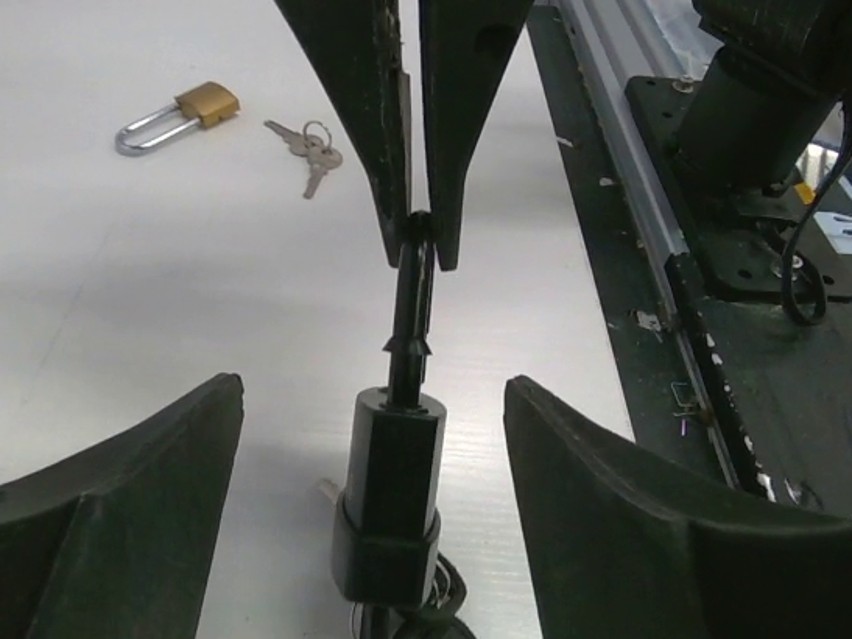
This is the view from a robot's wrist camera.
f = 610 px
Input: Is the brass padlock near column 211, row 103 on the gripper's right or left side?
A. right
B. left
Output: B
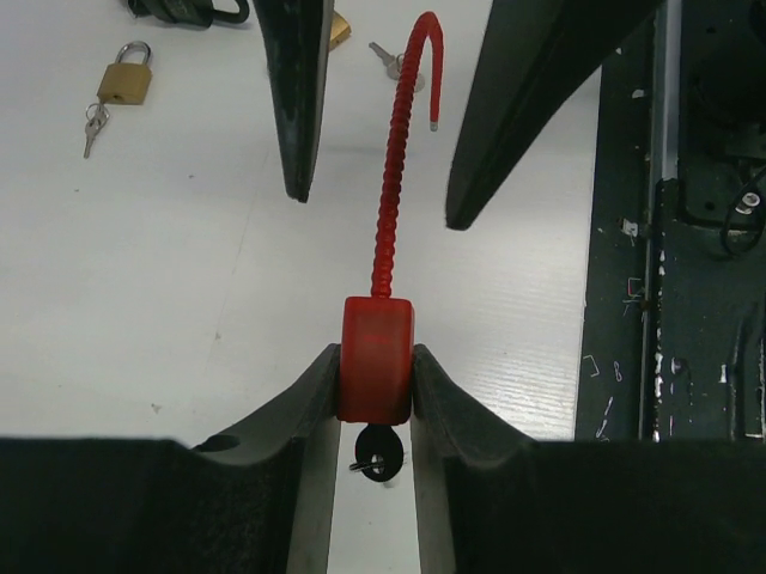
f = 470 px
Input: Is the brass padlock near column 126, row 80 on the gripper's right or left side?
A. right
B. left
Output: B
